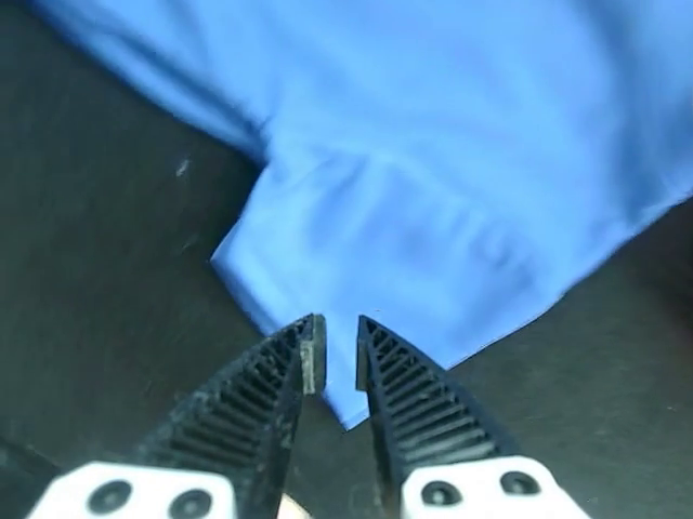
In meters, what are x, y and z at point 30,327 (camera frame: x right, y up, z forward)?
(-0.140, -0.034, 0.222)

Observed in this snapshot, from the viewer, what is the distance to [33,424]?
0.234 metres

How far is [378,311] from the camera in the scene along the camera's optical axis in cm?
22.3

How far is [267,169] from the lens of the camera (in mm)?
203

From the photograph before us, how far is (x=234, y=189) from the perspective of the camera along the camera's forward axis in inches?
8.26

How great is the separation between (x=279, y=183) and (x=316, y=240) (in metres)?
0.029

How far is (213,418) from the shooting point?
0.092m

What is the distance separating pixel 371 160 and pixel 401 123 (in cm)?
1.9

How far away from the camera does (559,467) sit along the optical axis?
247mm

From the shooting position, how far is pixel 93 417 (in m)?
0.234

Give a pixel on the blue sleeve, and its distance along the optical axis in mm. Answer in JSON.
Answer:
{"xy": [412, 239], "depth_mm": 216}

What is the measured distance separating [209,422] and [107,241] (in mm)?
150

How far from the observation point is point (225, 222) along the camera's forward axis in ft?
0.700

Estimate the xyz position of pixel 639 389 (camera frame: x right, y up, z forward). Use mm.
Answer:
(143, -66, 237)

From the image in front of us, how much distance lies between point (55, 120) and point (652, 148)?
0.247m
